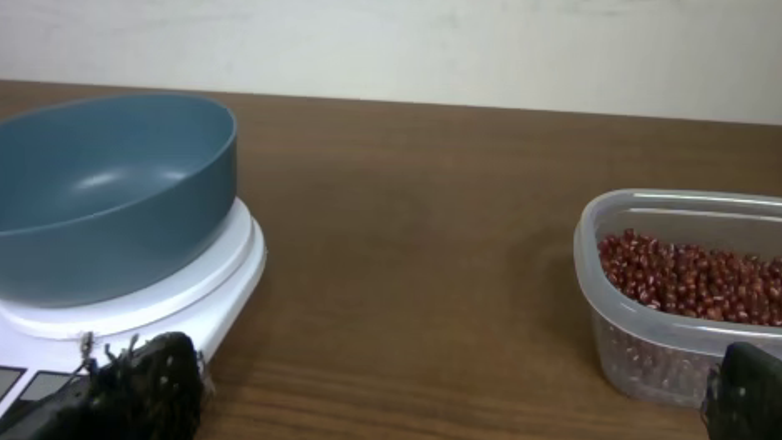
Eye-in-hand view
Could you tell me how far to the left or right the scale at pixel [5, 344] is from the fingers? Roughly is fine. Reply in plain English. The side offset from the fingertips to the scale at pixel [5, 344] works out to 10 inches left.
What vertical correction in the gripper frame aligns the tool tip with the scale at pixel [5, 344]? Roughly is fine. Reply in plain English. The up/down offset of the scale at pixel [5, 344] from the tool axis, in the tool frame, is 5 inches down.
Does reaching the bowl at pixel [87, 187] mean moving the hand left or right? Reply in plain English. The bowl at pixel [87, 187] lies to the gripper's left.
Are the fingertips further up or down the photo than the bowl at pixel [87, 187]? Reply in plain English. The fingertips are further down in the photo.
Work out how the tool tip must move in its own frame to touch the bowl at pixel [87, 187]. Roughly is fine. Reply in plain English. In the end effector's frame, the offset from the fingertips to the bowl at pixel [87, 187] is 10 inches left, 4 inches down and 10 inches forward.
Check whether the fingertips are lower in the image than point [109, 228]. Yes.
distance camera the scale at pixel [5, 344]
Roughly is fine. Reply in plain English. Measured from the camera, the scale at pixel [5, 344] is 11 inches away.
